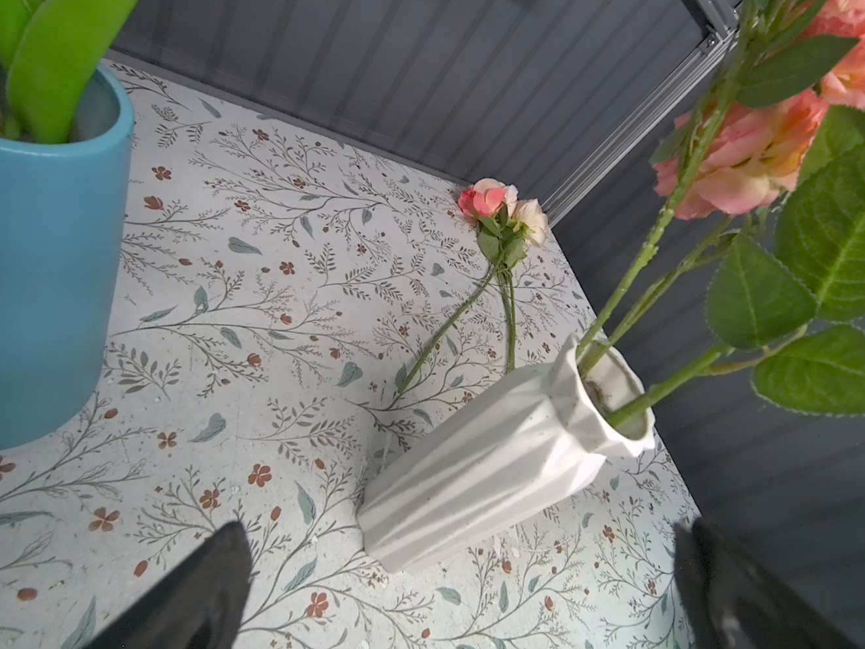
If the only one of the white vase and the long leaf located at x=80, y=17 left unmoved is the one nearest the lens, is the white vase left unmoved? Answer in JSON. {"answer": "no"}
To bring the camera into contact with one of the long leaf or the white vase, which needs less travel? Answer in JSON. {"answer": "the long leaf"}
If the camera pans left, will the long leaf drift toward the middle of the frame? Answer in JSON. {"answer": "yes"}
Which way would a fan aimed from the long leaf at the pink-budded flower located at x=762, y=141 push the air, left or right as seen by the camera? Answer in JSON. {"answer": "right"}
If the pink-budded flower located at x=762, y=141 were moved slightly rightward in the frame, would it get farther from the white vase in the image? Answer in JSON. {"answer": "yes"}
